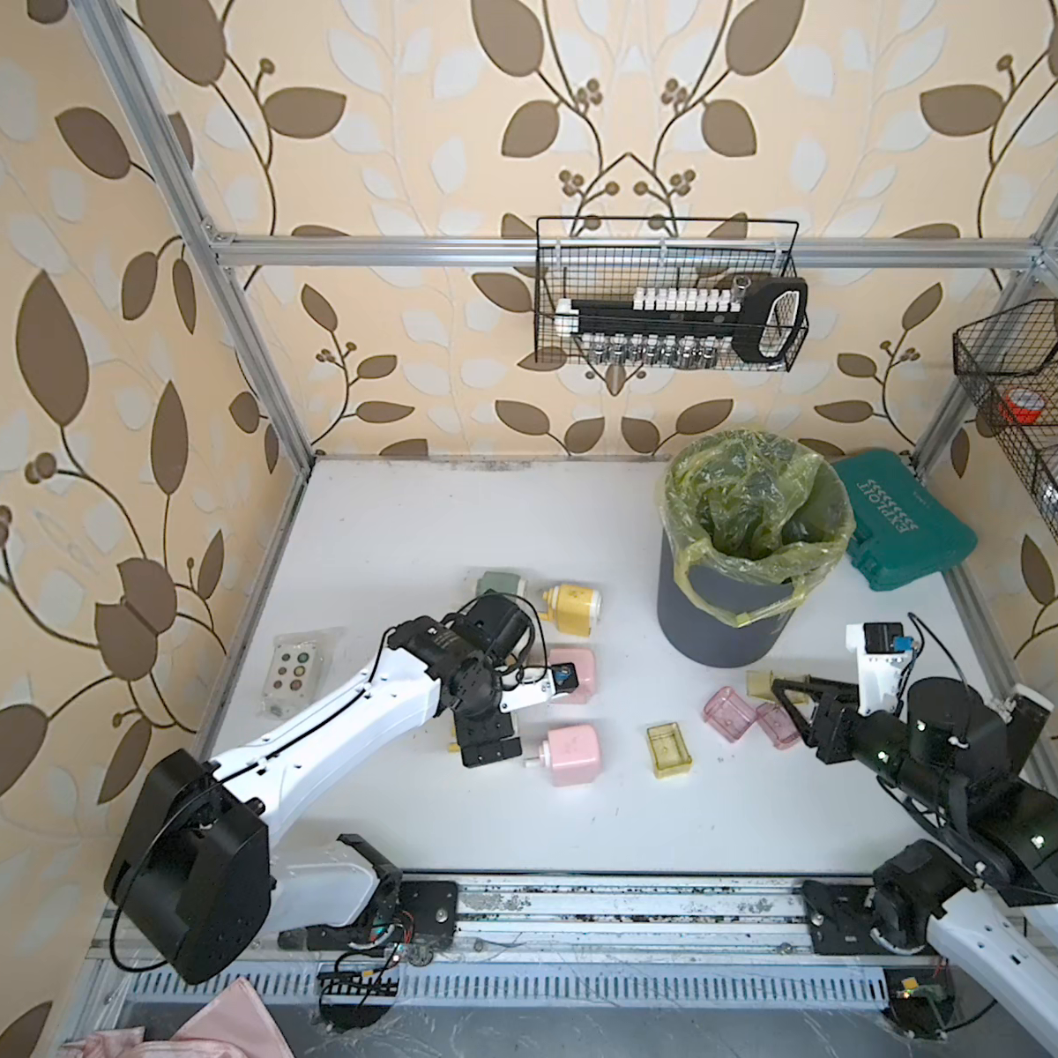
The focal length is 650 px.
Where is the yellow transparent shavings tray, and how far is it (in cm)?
(672, 757), 87.5 cm
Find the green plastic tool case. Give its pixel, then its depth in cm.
(906, 531), 105.6 cm
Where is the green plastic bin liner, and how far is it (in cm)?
(751, 518), 90.5 cm
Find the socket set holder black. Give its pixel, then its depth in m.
(757, 321), 0.848 m
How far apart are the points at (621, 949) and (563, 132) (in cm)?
99.3
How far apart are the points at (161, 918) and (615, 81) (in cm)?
92.6
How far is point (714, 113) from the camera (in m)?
0.808
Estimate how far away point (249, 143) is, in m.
0.844
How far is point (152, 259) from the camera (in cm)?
84.8
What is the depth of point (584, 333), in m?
0.863
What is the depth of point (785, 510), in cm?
83.1
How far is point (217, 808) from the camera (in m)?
0.452
